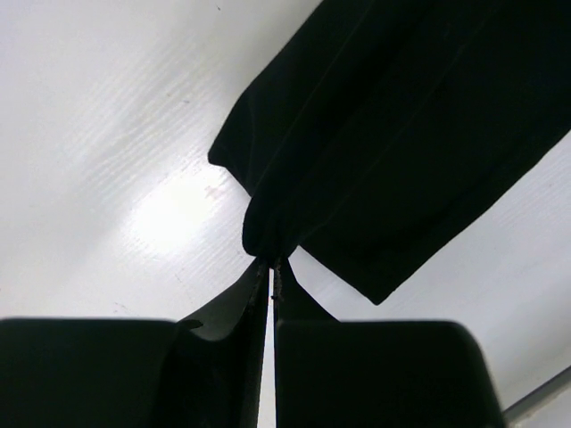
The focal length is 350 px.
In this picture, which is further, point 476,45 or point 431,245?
point 431,245

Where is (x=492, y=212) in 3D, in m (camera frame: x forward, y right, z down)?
(0.285, 0.170, -0.004)

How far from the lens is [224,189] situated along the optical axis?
26.6cm

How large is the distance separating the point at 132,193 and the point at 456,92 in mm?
247

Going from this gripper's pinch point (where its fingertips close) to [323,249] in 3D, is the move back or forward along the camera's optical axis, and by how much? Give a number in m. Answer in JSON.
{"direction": "forward", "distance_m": 0.129}

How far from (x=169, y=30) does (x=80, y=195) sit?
135mm

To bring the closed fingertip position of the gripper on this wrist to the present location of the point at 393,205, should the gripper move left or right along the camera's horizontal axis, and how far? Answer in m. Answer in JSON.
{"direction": "right", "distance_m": 0.090}

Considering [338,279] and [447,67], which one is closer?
[447,67]

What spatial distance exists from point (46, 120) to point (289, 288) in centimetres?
23.7

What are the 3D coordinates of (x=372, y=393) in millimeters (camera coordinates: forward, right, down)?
(30, 7, 15)

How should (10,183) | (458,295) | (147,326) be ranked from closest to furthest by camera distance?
(147,326) < (10,183) < (458,295)

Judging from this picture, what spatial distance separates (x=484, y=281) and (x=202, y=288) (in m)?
0.243

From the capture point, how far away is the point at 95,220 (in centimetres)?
26.6

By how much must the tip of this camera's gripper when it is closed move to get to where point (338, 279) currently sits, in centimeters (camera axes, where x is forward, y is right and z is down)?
(14.4, 5.0, 3.5)

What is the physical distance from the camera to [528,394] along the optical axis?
34.5cm

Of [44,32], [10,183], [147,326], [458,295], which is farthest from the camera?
[458,295]

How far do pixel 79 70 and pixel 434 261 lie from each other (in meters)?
0.304

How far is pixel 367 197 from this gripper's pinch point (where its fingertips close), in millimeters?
140

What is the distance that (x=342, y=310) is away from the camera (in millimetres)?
302

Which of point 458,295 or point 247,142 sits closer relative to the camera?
point 247,142

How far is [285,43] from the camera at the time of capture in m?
0.240

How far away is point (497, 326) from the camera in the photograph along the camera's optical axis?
0.318 meters

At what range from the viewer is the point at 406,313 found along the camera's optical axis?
0.307 metres

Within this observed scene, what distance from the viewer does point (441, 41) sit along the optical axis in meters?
0.232

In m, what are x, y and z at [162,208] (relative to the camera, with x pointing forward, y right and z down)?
(0.267, -0.094, -0.007)

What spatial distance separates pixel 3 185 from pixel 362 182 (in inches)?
10.42

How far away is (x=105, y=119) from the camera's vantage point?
0.246 m
